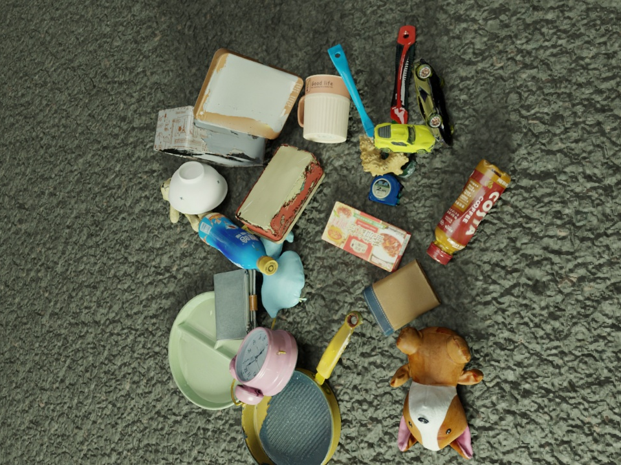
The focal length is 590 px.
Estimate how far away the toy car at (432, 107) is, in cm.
98.6
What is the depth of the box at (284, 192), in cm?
107.2
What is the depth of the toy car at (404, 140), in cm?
97.7
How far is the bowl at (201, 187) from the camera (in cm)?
117.2
